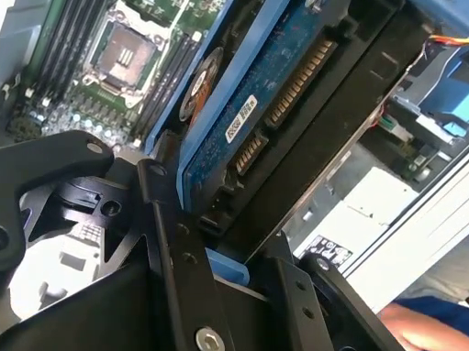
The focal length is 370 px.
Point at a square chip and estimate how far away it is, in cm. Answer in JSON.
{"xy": [128, 52], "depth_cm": 41.6}
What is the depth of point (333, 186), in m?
0.371
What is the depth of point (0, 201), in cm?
7.5
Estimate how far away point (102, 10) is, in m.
0.394
